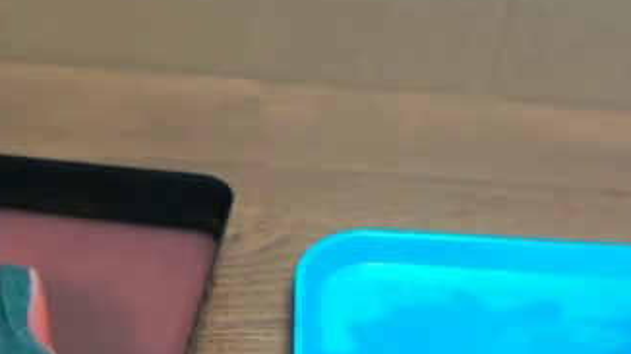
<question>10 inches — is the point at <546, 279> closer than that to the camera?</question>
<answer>No.</answer>
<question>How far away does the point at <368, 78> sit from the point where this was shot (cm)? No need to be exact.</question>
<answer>Around 62 centimetres.</answer>
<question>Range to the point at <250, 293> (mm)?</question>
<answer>Around 353 millimetres.</answer>
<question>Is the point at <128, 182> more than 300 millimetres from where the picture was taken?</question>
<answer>Yes.</answer>
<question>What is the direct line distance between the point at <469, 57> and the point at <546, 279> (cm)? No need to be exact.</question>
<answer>Around 28 centimetres.</answer>
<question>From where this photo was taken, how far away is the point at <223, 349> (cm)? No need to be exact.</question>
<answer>Around 32 centimetres.</answer>
